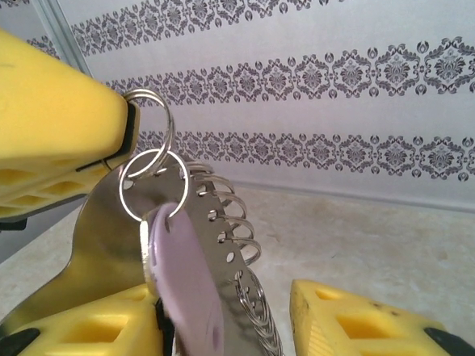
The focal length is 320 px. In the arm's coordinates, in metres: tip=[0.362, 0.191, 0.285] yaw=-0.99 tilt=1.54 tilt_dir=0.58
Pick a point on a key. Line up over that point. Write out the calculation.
Key: at (188, 294)
Where the gripper would land: below the image
Error right in the image ≈ -0.009 m
Error up in the image ≈ -0.008 m (as if seen from straight overhead; perspective puts the point's pixel above the landing spot)
Image right, in the arm's axes = (cos(yaw), sin(yaw)) = (cos(-0.99), sin(-0.99)) = (0.549, -0.836)
Image up, in the arm's axes = (-sin(yaw), cos(yaw)) = (0.836, 0.549)
Move = error right · image right + error up · image up = -0.009 · (0.549, -0.836) + (-0.008) · (0.836, 0.549) = (-0.012, 0.003) m
New position = tip + move = (0.362, 0.191) + (-0.012, 0.003) = (0.350, 0.194) m
Length of the move = √((-0.012)² + 0.003²) = 0.012 m
Lined up already (within 0.02 m)? 0.012 < 0.02, so yes
